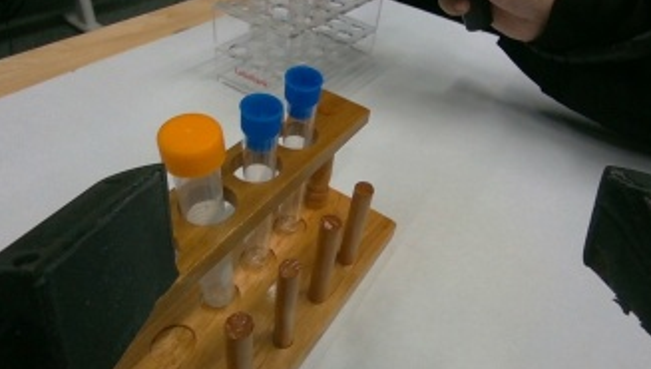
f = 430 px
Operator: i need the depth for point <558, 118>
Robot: 413 mm
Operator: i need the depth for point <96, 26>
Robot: 1687 mm
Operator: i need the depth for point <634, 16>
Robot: 303 mm
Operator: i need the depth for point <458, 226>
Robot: 297 mm
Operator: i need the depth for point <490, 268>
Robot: 272 mm
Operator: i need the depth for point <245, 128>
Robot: 165 mm
